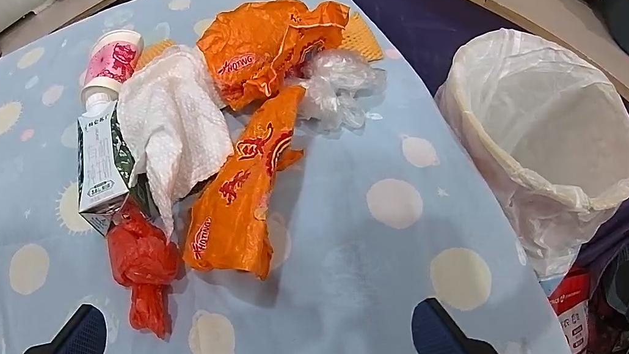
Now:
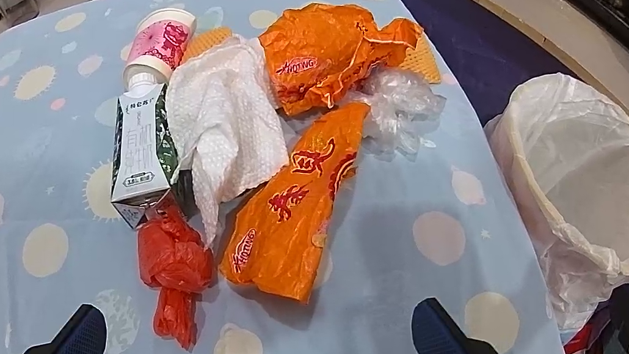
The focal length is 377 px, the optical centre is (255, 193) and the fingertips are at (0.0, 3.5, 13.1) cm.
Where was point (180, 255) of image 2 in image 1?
[143, 250]
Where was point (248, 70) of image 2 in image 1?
[189, 75]
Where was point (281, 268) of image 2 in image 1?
[230, 245]
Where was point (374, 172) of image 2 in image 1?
[322, 151]
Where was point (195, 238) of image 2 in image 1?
[158, 233]
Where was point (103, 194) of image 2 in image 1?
[74, 209]
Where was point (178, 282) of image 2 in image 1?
[146, 276]
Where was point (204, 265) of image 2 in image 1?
[166, 256]
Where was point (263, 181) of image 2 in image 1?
[213, 173]
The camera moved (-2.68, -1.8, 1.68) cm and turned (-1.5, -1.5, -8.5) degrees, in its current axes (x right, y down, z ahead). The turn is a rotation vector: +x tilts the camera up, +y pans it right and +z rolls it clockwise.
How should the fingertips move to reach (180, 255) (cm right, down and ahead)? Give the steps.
Same point in image 1: (143, 250)
Lens distortion: too large to triangulate
Estimated depth ≈ 23.0 cm
Right of the camera ≈ -4.7 cm
Down from the camera ≈ 3.9 cm
From the fingertips = (right, down, depth) − fingertips = (-4.7, 3.9, 23.0) − (0.0, 3.5, 13.1) = (-4.7, 0.4, 9.9) cm
Between the fingers? no
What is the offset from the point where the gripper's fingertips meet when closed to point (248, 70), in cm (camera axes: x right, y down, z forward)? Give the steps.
Same point in image 1: (189, 75)
Lens distortion: too large to triangulate
Estimated depth ≈ 29.0 cm
Right of the camera ≈ -0.6 cm
Down from the camera ≈ -9.8 cm
From the fingertips = (right, down, depth) − fingertips = (-0.6, -9.8, 29.0) − (0.0, 3.5, 13.1) = (-0.6, -13.3, 15.9) cm
Between the fingers? no
